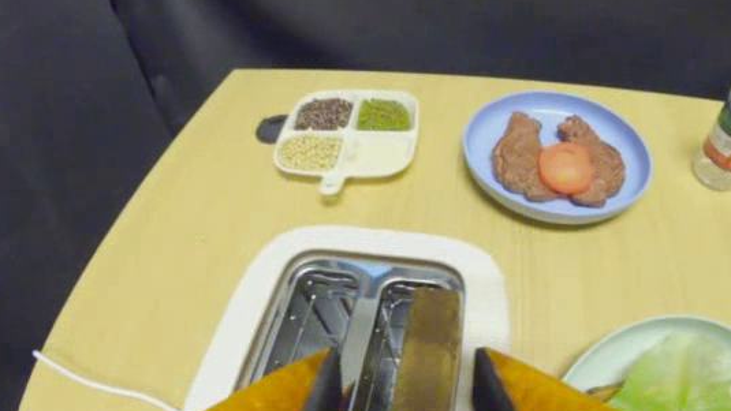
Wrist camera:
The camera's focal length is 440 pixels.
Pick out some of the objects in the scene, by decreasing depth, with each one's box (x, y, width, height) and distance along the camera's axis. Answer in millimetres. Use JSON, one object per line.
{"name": "blue plate", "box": [463, 91, 189, 134], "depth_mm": 518}
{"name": "white divided dish", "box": [272, 90, 147, 105], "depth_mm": 457}
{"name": "brown meat patty", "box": [492, 111, 67, 91], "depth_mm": 453}
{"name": "brown meat patty", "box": [557, 115, 69, 93], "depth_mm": 434}
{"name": "red tomato slice", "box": [538, 142, 56, 53], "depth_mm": 426}

